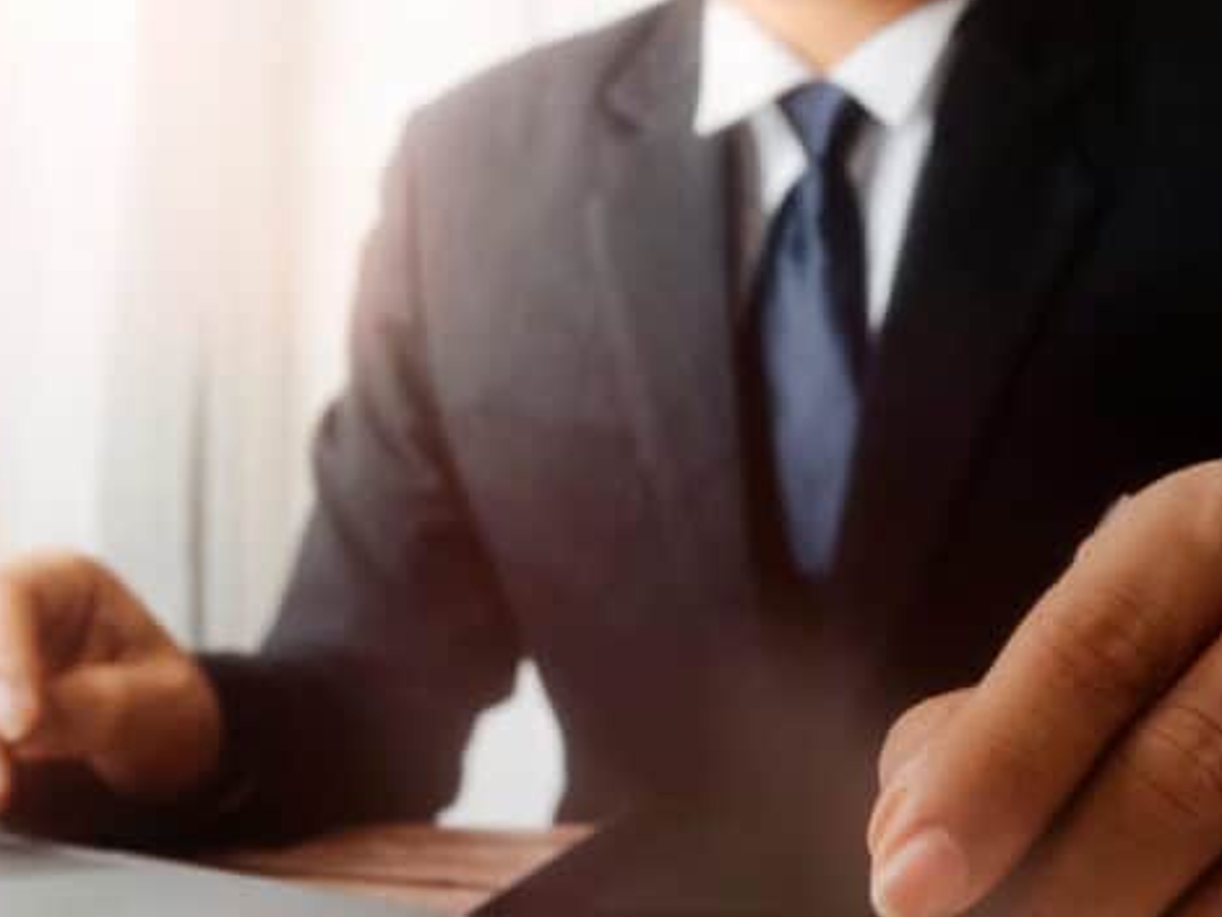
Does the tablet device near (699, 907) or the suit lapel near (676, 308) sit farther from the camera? the suit lapel
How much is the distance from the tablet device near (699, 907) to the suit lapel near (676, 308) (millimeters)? ~476 mm
